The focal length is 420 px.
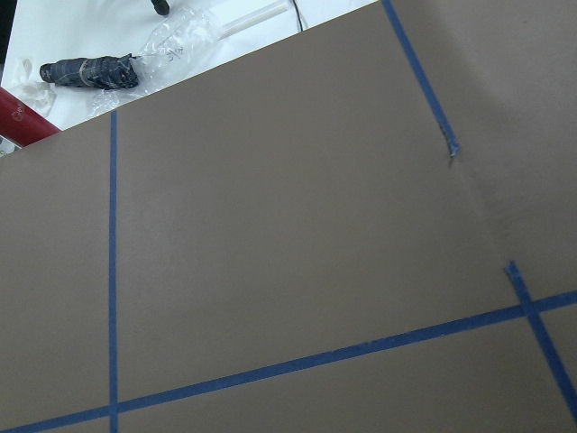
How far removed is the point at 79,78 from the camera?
0.781 metres

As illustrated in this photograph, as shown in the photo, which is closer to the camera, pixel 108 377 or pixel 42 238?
pixel 108 377

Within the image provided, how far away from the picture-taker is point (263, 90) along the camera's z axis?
1.723 feet

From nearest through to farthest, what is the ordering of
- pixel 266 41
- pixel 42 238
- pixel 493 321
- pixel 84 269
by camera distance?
pixel 493 321
pixel 84 269
pixel 42 238
pixel 266 41

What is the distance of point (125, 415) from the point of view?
0.419 m

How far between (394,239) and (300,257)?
94 millimetres

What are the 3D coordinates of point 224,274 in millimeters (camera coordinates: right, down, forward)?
(-68, 59, 443)

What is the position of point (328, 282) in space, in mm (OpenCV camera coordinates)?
(38, 62, 404)

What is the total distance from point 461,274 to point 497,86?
202 millimetres

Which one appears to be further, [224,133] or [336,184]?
[224,133]

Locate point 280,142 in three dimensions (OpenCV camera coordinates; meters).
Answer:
(-0.009, -0.089, 0.486)

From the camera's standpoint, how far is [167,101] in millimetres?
574

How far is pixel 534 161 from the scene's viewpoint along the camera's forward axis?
1.266ft

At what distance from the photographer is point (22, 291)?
526 mm

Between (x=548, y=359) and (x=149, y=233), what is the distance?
0.416 meters

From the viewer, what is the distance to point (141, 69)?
73.9 cm

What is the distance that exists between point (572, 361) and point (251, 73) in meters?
0.457

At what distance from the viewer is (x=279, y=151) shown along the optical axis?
1.580 ft

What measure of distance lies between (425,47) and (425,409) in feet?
1.232

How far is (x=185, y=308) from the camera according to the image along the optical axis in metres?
0.443

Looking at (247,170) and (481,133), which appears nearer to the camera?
(481,133)

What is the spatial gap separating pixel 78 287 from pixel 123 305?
0.074 m

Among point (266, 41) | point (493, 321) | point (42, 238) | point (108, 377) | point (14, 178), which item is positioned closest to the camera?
point (493, 321)
